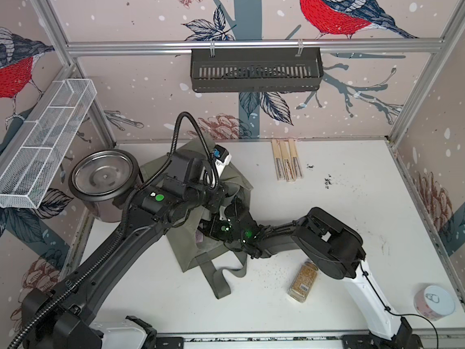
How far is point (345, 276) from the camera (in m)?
0.579
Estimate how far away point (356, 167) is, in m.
1.143
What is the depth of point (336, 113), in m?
1.189
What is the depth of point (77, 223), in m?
1.039
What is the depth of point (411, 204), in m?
1.039
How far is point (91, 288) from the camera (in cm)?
42.2
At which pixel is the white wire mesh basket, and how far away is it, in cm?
(54, 126), 84.5 cm
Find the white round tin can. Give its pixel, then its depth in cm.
(431, 302), 77.4 cm
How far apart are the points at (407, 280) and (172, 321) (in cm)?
68.3
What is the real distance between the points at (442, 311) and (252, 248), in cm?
51.2
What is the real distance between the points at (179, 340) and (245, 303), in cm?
19.7
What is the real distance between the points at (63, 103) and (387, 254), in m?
1.101
